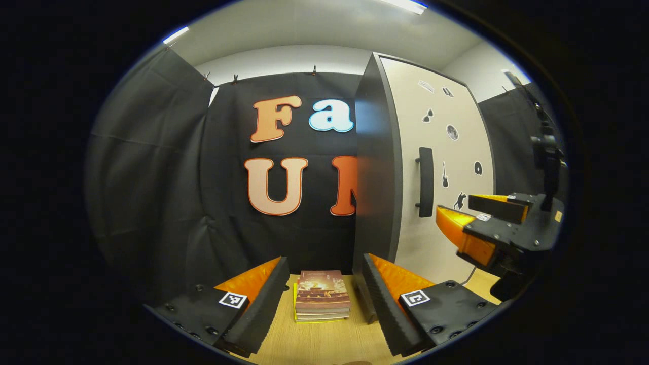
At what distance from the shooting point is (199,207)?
2.126 feet

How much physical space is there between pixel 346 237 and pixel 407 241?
1.653ft

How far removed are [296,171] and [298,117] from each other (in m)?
0.33

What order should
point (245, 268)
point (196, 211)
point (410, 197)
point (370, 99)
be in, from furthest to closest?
point (245, 268), point (196, 211), point (370, 99), point (410, 197)

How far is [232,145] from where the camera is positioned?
758mm

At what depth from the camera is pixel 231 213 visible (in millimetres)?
762

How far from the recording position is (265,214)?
75.8 centimetres

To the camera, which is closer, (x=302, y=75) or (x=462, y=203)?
(x=462, y=203)

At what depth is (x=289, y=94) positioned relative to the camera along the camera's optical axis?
30.91 inches

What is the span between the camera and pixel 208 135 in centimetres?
68.2

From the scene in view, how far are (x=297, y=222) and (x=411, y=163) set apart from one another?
614 mm

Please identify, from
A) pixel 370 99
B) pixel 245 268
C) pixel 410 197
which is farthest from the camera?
pixel 245 268

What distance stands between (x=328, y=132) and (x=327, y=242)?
61.9 cm

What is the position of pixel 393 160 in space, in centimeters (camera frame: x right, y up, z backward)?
(13.8, 5.3, -29.3)

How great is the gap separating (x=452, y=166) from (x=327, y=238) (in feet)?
2.12

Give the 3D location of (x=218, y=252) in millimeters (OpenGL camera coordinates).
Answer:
(-587, -430, -694)

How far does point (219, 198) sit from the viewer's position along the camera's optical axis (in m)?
0.73

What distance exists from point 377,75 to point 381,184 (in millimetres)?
324

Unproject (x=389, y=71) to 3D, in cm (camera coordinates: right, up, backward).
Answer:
(16.8, 32.7, -29.1)

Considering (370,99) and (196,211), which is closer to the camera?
(370,99)

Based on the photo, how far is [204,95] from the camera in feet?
2.06

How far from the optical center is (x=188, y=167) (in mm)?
591
